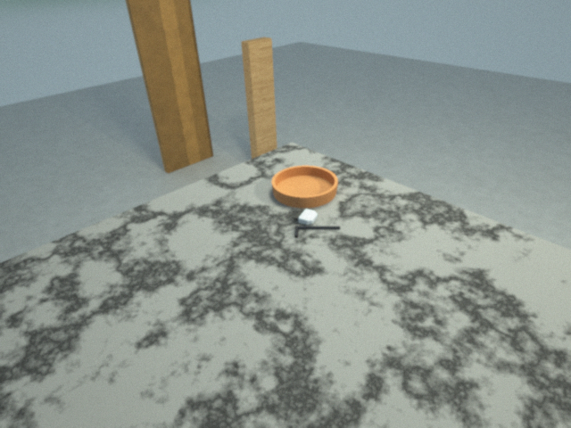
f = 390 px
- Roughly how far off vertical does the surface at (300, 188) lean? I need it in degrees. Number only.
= 90
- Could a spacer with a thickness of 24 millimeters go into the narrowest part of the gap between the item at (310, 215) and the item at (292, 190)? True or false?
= false
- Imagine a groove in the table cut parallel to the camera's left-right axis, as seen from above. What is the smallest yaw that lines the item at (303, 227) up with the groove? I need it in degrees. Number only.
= 3
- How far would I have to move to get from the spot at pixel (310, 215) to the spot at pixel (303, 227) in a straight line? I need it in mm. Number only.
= 23
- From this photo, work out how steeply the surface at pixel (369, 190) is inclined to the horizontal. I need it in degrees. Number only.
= 0
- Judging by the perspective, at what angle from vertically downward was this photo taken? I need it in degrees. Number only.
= 56
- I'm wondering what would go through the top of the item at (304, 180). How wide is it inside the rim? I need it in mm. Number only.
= 90
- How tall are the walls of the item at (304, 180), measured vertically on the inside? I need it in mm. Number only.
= 15
